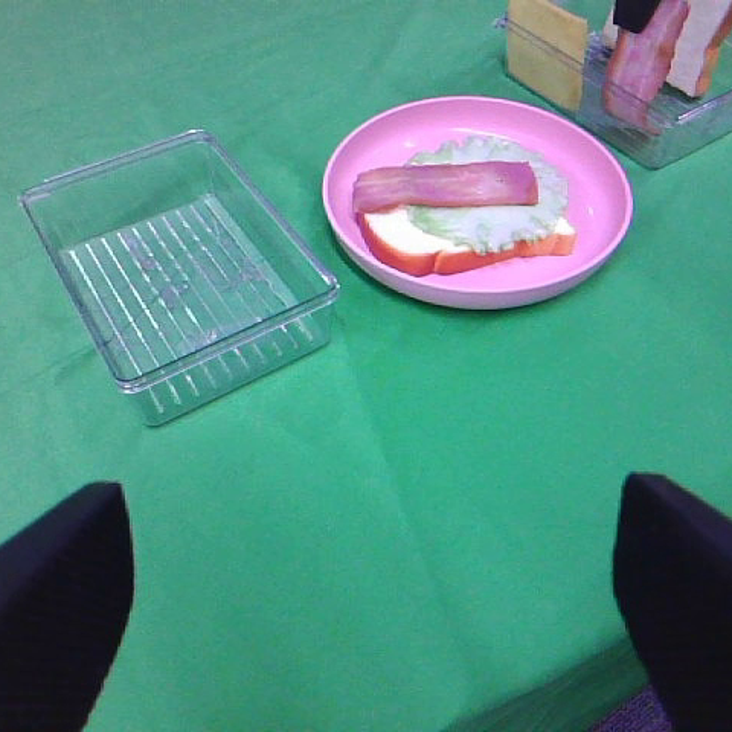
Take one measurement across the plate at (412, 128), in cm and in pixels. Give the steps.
Actual size: about 20.9 cm
Edges: (324, 202), (632, 202)
Size in pixels = 632 - 324 = 308 px
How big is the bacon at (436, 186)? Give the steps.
Actual size: about 12.6 cm
Edges: (353, 191), (536, 180)
Size in pixels = sqrt((536 - 353)^2 + (191 - 180)^2) = 183 px
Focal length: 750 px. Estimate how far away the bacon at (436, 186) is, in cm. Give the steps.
Distance from the camera = focal length * actual size / size in pixels = 750 * 12.6 / 183 = 51.6 cm
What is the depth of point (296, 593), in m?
0.36
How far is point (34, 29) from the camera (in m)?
0.72
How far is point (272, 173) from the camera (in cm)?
57.9
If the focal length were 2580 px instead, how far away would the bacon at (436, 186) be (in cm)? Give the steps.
Distance from the camera = focal length * actual size / size in pixels = 2580 * 12.6 / 183 = 177.6 cm
